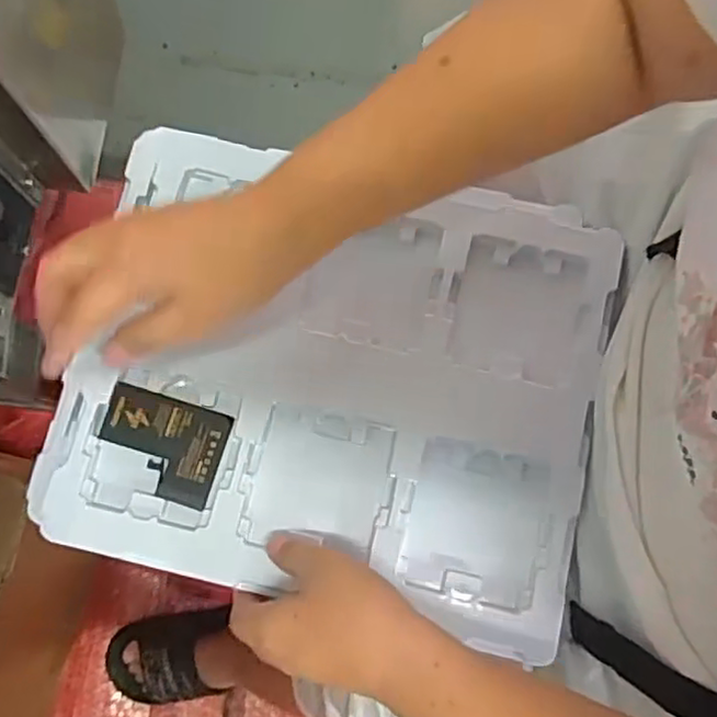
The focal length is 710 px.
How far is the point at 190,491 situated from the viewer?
438mm

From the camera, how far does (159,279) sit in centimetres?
33.0

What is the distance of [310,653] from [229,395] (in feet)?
0.567

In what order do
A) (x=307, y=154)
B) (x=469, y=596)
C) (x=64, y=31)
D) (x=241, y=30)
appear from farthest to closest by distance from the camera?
(x=241, y=30) > (x=64, y=31) > (x=469, y=596) > (x=307, y=154)

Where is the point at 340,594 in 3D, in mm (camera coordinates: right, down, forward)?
(-9, 120, 362)

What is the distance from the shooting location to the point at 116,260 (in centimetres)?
32.9

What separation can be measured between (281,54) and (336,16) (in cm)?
12.0

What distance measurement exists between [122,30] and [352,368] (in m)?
0.949

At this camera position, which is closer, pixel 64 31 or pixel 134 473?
pixel 134 473

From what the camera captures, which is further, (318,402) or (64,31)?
(64,31)

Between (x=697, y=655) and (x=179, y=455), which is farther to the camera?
(x=179, y=455)

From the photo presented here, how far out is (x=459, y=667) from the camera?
322mm

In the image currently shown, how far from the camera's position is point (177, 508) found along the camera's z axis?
435mm

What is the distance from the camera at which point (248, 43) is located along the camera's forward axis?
1211mm

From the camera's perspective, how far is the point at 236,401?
45.4 centimetres

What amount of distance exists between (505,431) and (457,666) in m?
0.163

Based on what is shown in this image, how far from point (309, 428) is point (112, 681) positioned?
2.063 feet

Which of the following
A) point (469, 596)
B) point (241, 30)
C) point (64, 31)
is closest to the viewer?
point (469, 596)

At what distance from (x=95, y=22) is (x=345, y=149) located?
1000mm

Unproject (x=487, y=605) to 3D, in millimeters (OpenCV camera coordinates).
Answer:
(76, 147, 421)

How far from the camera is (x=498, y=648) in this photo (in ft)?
1.352

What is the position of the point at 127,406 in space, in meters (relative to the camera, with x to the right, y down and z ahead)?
(-0.145, 0.030, 0.446)

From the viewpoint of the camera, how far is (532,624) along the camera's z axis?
417 millimetres
